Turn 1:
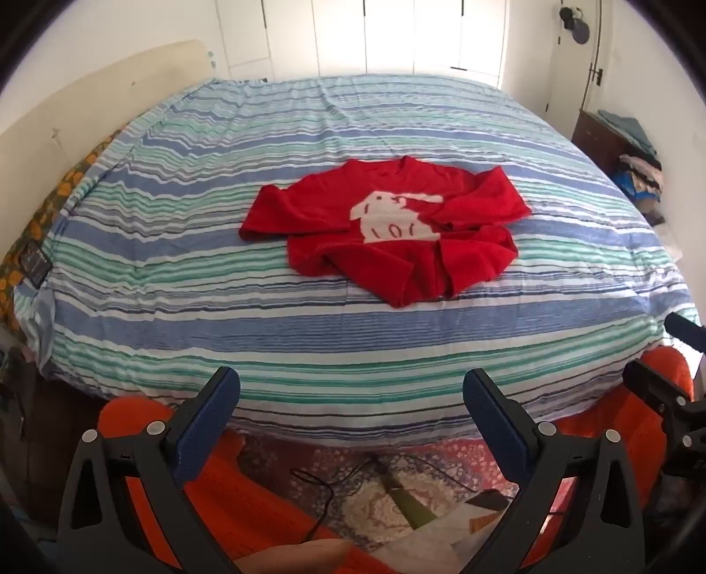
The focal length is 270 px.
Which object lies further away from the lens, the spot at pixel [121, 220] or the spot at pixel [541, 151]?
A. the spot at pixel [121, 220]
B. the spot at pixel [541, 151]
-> B
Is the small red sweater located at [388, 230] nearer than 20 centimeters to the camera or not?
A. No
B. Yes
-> A
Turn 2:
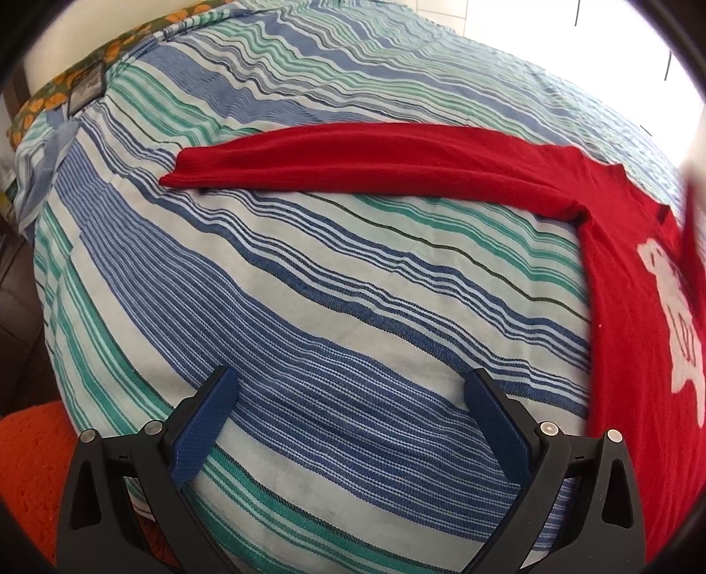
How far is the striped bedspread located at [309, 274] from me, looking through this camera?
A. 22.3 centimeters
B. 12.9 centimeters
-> B
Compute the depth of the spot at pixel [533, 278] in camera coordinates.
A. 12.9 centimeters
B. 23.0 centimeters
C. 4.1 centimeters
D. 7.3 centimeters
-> A
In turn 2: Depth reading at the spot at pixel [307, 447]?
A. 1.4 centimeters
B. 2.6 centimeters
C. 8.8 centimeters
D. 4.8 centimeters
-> C
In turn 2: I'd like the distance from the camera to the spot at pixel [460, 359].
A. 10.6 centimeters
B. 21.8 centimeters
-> A
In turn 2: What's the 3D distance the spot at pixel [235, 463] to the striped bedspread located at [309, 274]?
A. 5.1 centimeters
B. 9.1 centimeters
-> B
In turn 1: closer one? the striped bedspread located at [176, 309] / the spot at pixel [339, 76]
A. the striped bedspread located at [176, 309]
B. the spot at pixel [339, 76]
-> A
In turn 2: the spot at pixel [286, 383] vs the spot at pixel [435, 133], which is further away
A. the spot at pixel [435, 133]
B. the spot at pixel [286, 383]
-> A
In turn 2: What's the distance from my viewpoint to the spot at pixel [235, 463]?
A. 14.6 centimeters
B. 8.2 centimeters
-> B
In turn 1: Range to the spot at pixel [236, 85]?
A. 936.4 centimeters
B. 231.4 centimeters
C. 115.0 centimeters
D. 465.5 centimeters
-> C
